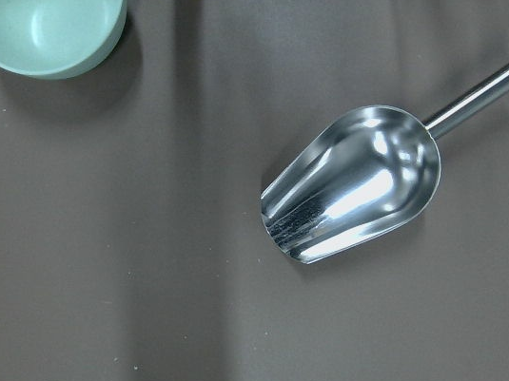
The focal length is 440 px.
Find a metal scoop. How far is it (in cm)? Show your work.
Location: (364, 179)
Opposite edges: (369, 106), (437, 183)
Apparent span = √((437 - 369)² + (183 - 106)²) = 103 px
Actual span ≈ 8.0 cm
Depth = focal length · actual span / apparent span = 440 · 8.0 / 103 = 34.2 cm
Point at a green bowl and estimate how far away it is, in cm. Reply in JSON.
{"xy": [41, 34], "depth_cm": 39.6}
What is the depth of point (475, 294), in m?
0.372
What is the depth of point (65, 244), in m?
0.394
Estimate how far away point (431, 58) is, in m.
0.384
